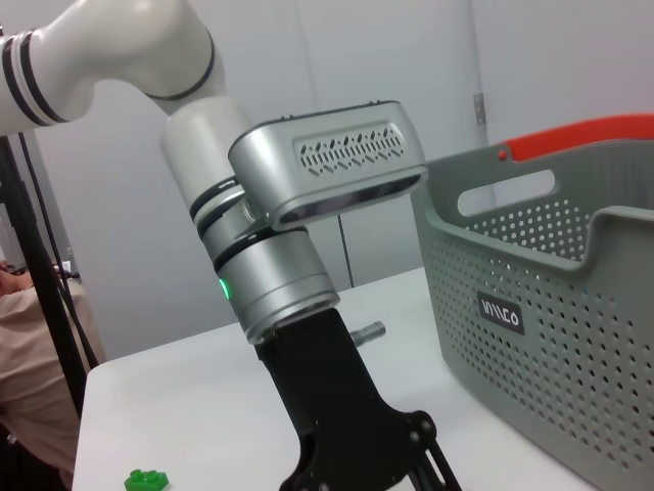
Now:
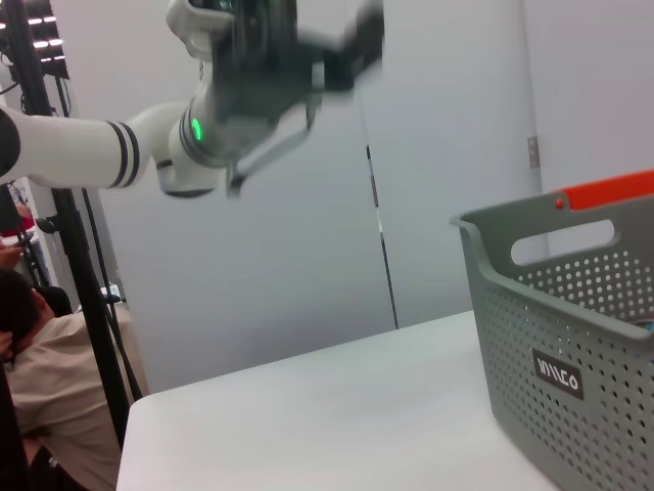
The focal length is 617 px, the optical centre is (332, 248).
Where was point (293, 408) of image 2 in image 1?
[252, 366]
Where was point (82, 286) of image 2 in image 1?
[31, 260]
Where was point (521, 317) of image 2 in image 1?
[466, 262]
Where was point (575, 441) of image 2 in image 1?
[518, 375]
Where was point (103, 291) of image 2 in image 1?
[55, 265]
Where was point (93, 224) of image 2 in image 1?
[39, 195]
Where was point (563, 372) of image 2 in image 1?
[505, 310]
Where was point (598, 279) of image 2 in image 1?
[540, 228]
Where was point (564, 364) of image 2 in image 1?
[506, 303]
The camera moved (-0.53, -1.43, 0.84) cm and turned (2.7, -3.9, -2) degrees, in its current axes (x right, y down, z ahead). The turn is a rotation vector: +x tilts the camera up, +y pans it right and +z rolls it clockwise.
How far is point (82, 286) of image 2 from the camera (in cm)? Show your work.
In image 1: (31, 260)
Lens distortion: small
With the camera's turn undone = (31, 260) rotated by (-2.7, 3.9, 2) degrees = (80, 279)
Parallax in y = 279 - 286 = -7 px, too small to triangulate
Depth ≈ 113.8 cm
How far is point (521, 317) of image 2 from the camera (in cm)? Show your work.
In image 1: (466, 262)
Lens distortion: small
With the camera's turn undone = (466, 262) rotated by (-2.7, 3.9, 2) degrees = (510, 297)
Parallax in y = 297 - 317 = -20 px
Pixels from centre = 297 - 248 = 49 px
Depth = (focal length * move down - pixels from centre * move ahead) / parallax = (617 * (-1.43) - 49 * 0.84) / (-20) = (-882.31 - 41.16) / (-20) = -923.47 / (-20) = 46.2 cm
